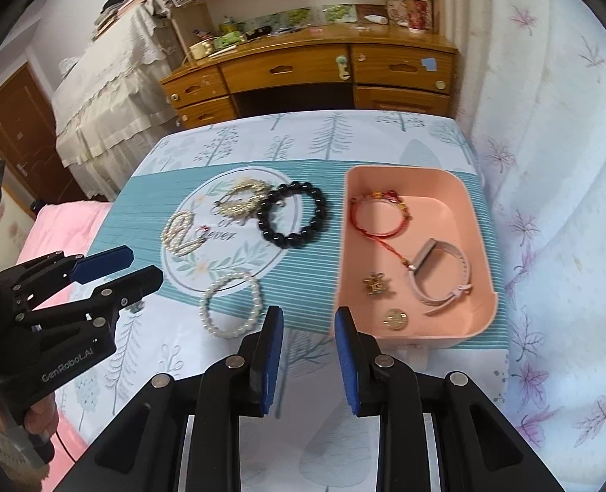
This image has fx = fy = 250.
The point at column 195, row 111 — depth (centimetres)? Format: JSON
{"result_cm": 96.0}
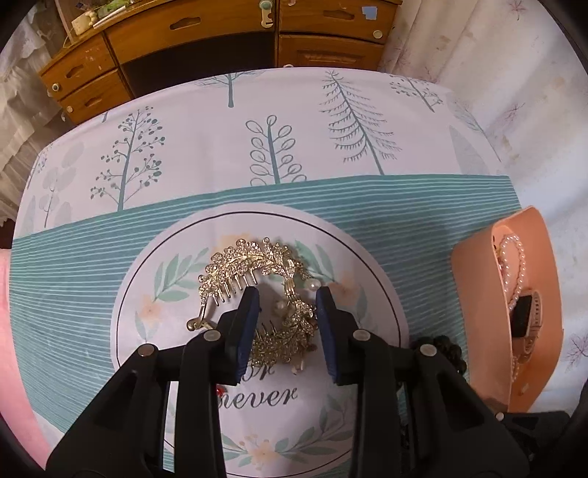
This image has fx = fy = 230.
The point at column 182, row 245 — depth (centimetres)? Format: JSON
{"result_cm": 13.8}
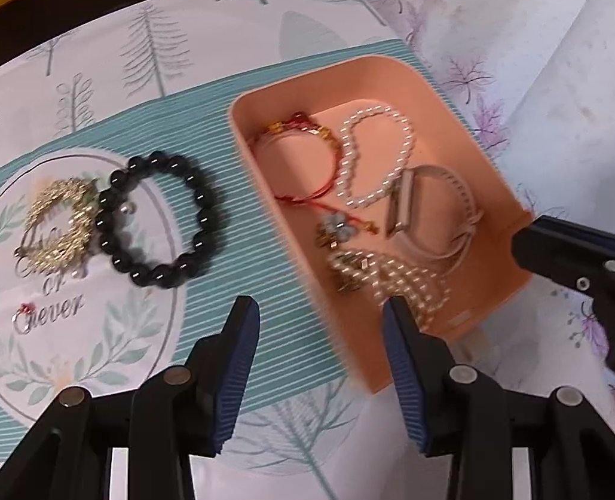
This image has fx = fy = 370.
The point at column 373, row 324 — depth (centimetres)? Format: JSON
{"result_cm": 20.8}
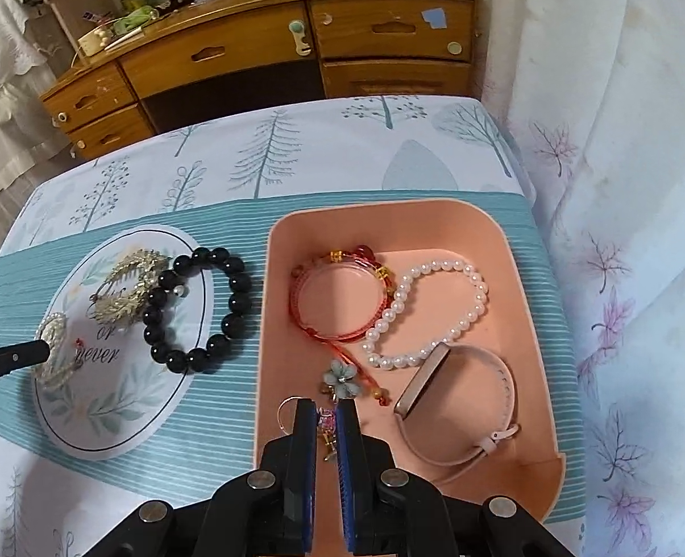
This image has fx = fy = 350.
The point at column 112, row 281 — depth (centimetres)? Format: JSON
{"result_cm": 25.4}
